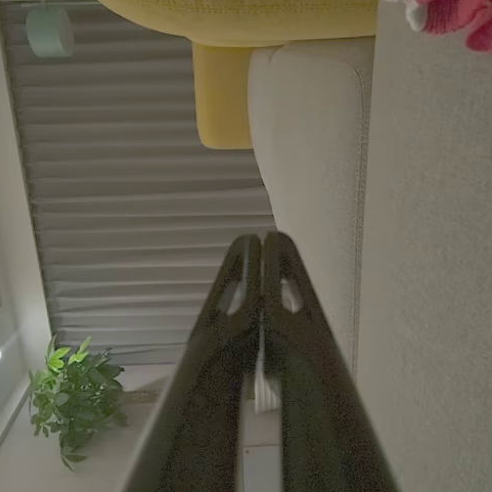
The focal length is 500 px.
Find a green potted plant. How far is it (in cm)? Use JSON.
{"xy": [75, 398], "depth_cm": 358.8}
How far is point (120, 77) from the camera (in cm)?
380.0
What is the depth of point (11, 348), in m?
4.258
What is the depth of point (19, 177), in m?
3.959
